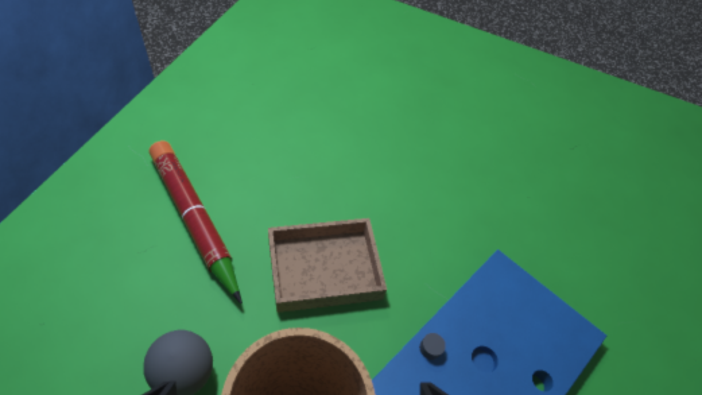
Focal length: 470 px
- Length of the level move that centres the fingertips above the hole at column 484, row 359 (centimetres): 12.5
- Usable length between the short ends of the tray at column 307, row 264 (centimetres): 6.6
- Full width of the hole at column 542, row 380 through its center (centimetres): 1.3
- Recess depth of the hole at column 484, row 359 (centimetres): 0.7
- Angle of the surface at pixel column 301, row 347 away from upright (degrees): 1
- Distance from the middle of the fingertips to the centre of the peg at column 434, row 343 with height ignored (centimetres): 9.9
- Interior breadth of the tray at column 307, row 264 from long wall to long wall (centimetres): 4.9
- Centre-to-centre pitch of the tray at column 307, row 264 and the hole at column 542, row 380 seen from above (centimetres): 15.1
